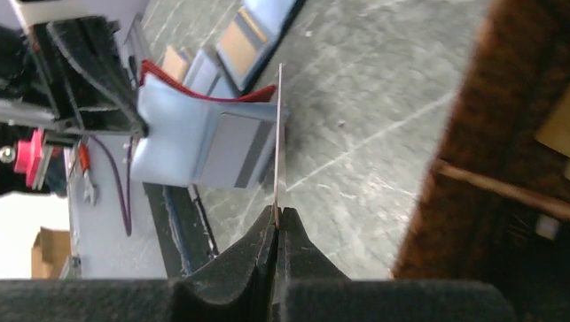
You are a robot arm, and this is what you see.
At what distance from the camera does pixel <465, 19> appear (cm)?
26.1 centimeters
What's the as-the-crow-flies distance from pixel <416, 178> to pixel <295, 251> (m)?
0.200 meters
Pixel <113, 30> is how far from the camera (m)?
0.372 meters
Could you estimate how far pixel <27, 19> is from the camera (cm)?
33.1 centimeters
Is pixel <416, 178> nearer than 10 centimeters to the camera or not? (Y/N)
N
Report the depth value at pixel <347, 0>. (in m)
0.352 meters
